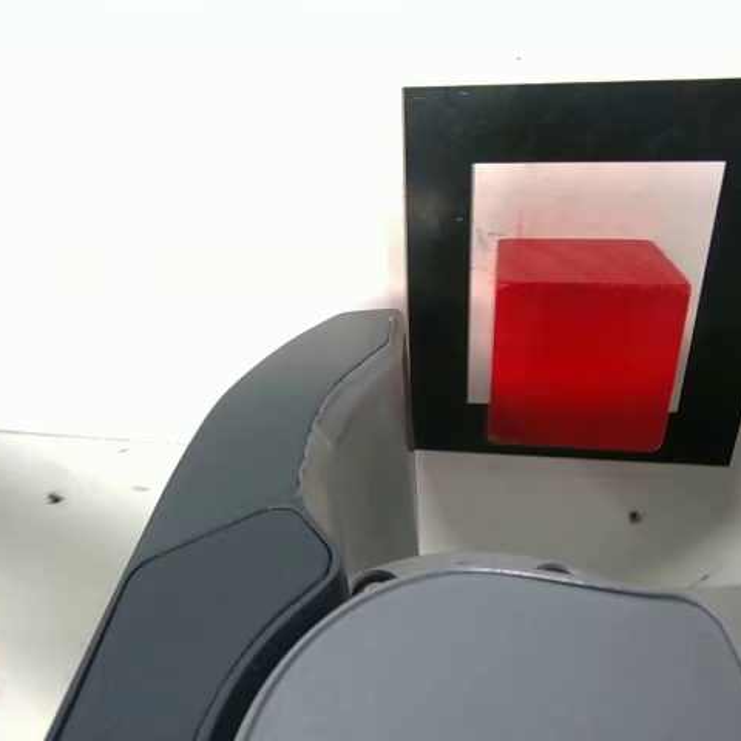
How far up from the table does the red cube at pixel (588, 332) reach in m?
~0.04 m
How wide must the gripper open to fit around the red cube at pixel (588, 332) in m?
~0.04 m
